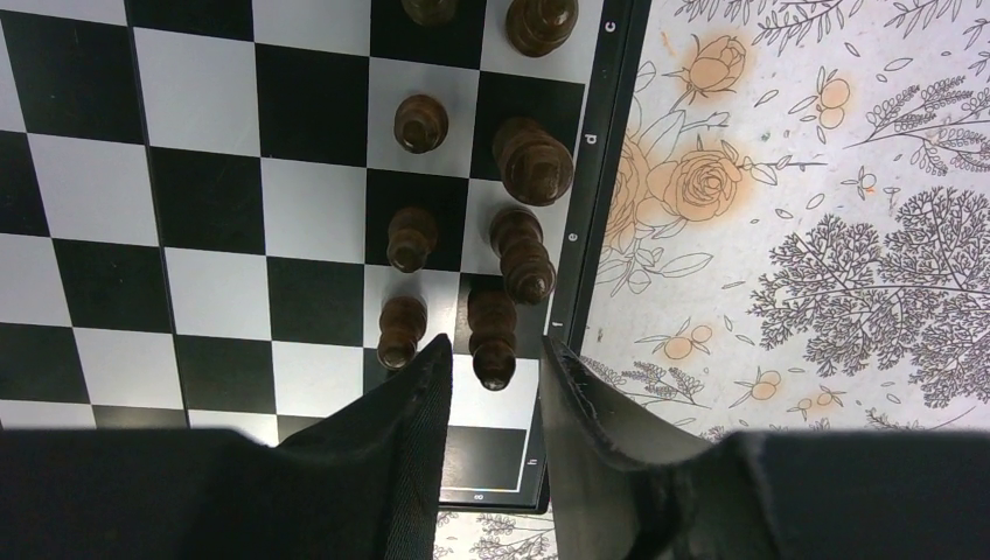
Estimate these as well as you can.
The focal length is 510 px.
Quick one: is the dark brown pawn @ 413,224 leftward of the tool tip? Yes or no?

Yes.

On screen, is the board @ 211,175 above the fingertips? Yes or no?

Yes.

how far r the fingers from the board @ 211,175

10.0 cm.

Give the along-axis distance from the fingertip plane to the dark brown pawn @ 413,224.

3.1 cm.

